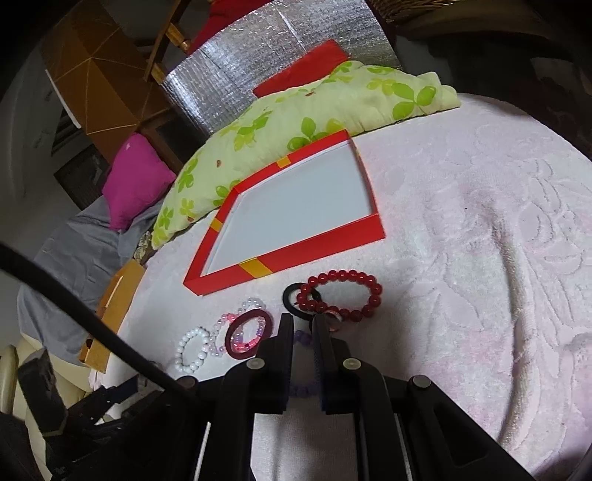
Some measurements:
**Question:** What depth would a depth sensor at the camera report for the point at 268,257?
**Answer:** ~22.9 cm

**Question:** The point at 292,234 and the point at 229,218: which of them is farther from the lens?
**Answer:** the point at 229,218

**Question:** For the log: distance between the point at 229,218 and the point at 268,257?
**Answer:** ~22.6 cm

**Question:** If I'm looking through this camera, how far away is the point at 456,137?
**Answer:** ~24.7 cm

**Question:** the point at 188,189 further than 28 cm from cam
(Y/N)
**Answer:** Y

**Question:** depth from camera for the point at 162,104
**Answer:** ~80.4 cm

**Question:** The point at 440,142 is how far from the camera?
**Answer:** ~25.9 cm

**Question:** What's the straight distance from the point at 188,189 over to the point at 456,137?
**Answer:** ~59.1 cm

